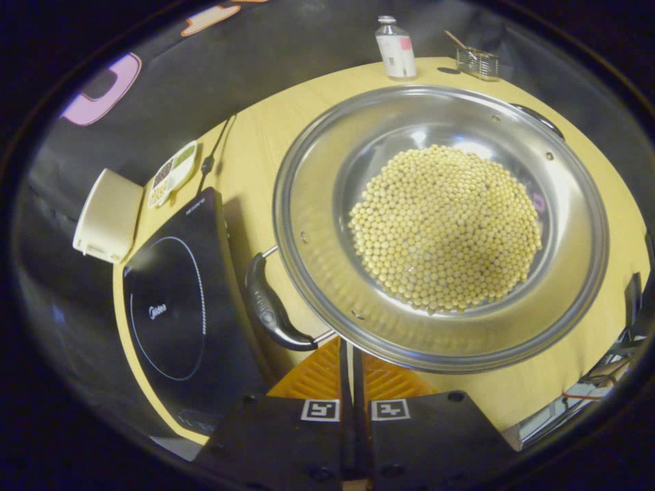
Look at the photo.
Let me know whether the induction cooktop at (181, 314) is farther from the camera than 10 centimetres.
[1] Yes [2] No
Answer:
1
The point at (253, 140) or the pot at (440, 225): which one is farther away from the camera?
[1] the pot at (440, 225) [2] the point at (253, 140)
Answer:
2
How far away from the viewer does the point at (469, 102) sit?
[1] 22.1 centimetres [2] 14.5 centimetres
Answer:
2
